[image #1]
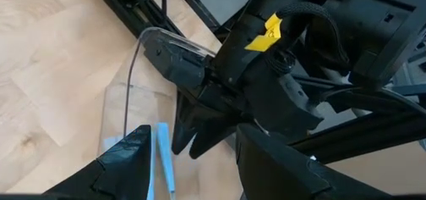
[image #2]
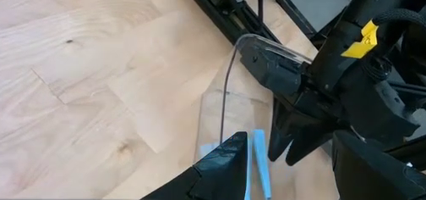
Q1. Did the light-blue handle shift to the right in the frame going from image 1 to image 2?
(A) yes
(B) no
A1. (A) yes

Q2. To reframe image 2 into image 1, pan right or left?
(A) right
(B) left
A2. (A) right

